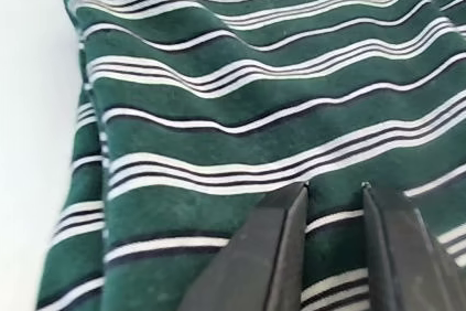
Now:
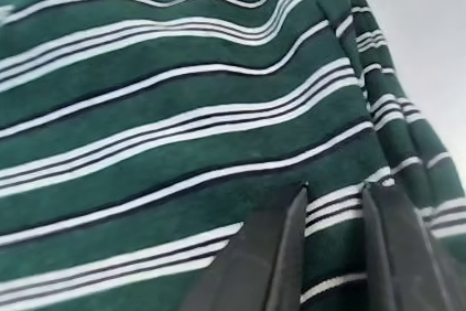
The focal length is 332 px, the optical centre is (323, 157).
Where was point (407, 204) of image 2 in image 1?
on the gripper
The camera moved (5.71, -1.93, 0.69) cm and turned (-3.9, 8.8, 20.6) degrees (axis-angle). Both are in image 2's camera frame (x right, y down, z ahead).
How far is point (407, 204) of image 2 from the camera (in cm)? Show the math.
In image 1: it moves with the camera, so can't triangulate
Depth ≈ 7.9 cm
